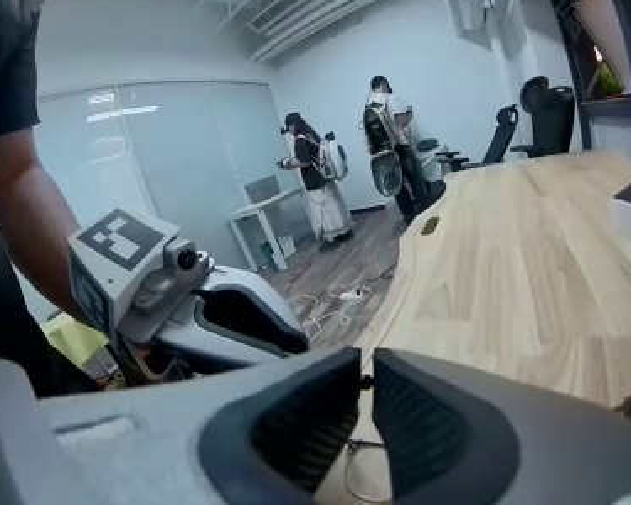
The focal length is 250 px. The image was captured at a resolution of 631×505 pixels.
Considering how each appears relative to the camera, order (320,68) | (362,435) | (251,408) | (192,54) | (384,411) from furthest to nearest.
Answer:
(320,68) > (192,54) > (362,435) > (384,411) > (251,408)

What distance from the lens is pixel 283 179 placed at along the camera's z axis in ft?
11.999

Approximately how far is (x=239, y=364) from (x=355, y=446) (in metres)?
0.136

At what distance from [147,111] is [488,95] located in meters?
3.763

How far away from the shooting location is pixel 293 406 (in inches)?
2.87

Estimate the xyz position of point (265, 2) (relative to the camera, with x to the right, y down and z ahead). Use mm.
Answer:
(-848, -3240, 2478)

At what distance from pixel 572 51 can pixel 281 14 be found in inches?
124.41

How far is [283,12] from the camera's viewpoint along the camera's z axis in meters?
2.374

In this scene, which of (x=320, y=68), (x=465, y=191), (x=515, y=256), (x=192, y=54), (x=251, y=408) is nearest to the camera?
(x=251, y=408)

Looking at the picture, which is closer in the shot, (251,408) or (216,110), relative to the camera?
(251,408)

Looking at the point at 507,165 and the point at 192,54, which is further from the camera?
the point at 192,54

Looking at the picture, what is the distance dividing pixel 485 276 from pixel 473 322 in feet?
0.333

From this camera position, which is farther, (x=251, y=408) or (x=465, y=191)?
(x=465, y=191)

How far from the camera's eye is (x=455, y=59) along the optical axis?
2.159 meters

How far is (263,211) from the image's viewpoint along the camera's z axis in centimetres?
275.1

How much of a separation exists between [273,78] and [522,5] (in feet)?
11.377

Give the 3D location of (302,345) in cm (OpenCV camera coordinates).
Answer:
(-1.2, 7.3, 19.7)

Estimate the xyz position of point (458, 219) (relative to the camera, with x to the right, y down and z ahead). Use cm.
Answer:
(34.9, -7.6, 55.3)

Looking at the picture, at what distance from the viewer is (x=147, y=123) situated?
7.316ft

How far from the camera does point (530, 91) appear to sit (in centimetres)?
77.9

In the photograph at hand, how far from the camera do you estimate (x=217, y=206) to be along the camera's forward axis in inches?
113.95

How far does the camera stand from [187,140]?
2.584 metres

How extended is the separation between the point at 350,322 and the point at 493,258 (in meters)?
1.344
